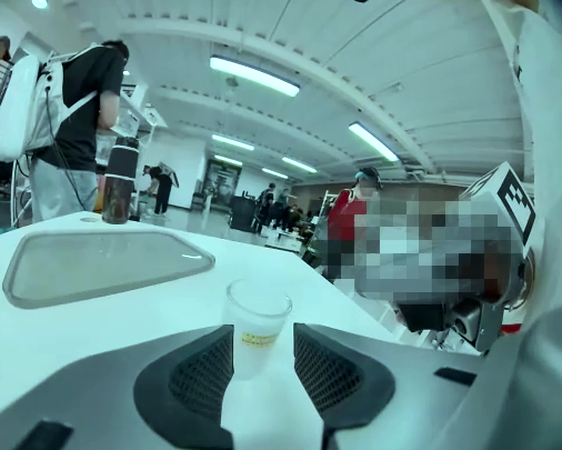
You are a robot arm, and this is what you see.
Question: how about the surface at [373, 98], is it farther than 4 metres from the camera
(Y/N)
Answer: N.

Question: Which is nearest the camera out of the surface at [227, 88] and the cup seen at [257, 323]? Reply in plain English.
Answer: The cup seen at [257, 323] is closest.

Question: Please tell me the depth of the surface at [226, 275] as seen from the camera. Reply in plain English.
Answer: I'd say 0.32 metres.

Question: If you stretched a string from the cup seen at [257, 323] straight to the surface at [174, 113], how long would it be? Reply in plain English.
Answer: About 5.51 metres.

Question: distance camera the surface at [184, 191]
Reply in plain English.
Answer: I'd estimate 5.09 metres.

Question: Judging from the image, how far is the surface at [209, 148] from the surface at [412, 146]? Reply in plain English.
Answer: Estimated: 5.31 metres.

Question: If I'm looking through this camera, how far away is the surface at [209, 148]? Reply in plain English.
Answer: About 4.93 metres.

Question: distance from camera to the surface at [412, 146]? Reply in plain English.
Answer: It's roughly 2.57 metres from the lens.

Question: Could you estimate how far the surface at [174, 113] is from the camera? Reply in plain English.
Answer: It's roughly 3.67 metres from the lens.

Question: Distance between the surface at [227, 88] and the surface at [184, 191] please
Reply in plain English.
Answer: About 3.59 metres apart.

